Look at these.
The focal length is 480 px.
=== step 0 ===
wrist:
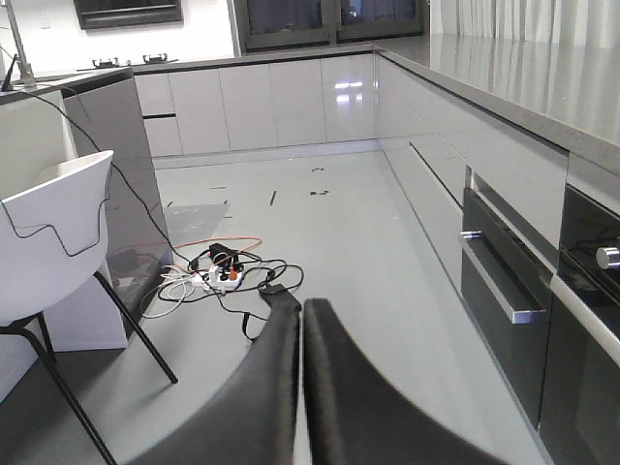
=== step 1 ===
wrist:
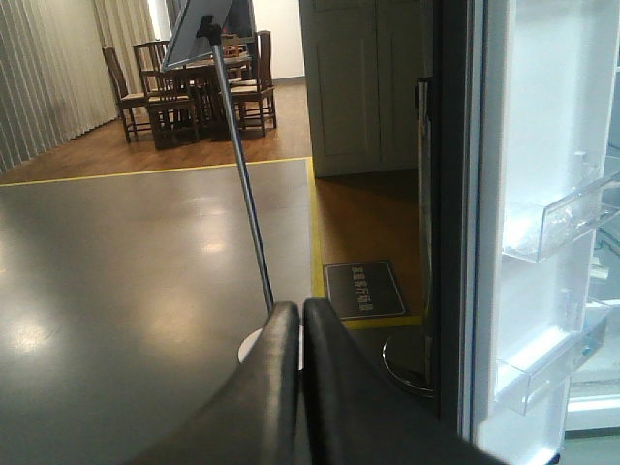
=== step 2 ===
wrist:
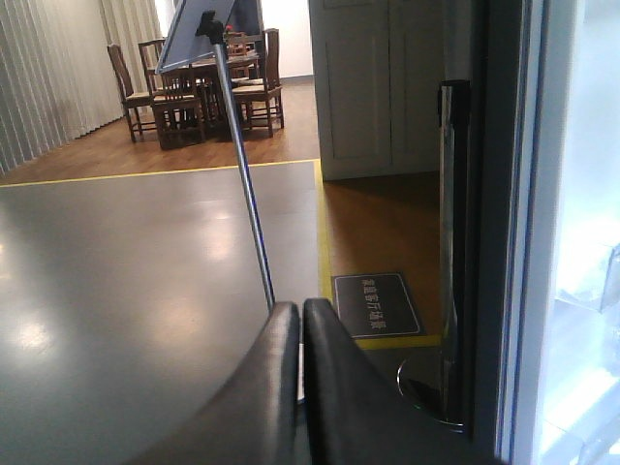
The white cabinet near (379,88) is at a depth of 3.24 meters.
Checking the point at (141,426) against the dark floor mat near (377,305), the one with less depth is the point at (141,426).
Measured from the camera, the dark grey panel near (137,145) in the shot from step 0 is 1.96 meters away.
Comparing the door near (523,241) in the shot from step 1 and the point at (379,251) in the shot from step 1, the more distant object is the point at (379,251) in the shot from step 1.
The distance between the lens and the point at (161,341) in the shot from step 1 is 1.79 meters.
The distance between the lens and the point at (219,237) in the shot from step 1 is 2.63 meters.
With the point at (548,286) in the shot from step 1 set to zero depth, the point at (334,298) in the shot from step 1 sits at 1.08 meters.
